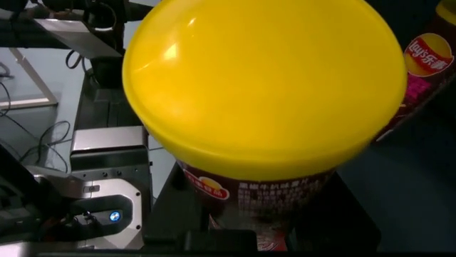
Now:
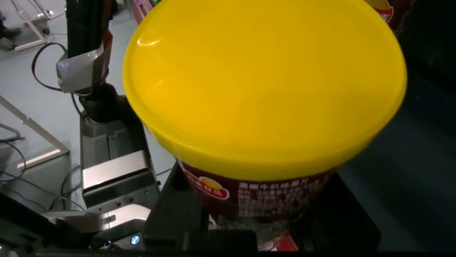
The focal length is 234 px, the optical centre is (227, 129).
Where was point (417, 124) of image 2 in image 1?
[427, 177]
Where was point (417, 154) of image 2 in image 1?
[421, 207]
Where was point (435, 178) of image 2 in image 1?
[435, 237]
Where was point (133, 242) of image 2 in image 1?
[112, 218]
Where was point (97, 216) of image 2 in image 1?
[80, 183]
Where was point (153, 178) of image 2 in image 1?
[146, 158]
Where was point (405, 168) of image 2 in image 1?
[408, 219]
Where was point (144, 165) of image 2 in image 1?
[141, 142]
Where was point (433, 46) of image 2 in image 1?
out of view
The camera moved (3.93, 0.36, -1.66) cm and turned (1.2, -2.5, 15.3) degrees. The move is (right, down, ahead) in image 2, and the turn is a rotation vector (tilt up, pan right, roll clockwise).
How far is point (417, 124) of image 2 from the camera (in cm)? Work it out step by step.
In image 1: (427, 177)
Lens distortion: small
Without the rotation = (427, 177) rotated by (-1.2, 2.5, -15.3) degrees = (452, 126)
Parallax in x = 452 - 417 = 35 px
Pixels from centre = 452 - 227 = 225 px
Depth = (focal length * move right - pixels from centre * move ahead) / parallax = (234 * 3.93 - 225 * (-1.66)) / 35 = (919.62 - (-373.5)) / 35 = 1293.12 / 35 = 36.9 cm
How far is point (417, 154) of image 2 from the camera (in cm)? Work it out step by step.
In image 1: (421, 207)
Lens distortion: small
Without the rotation = (421, 207) rotated by (-1.2, 2.5, -15.3) degrees = (455, 158)
Parallax in x = 455 - 417 = 38 px
Pixels from centre = 455 - 227 = 228 px
Depth = (focal length * move right - pixels from centre * move ahead) / parallax = (234 * 3.93 - 228 * (-1.66)) / 38 = (919.62 - (-378.48)) / 38 = 1298.1 / 38 = 34.2 cm
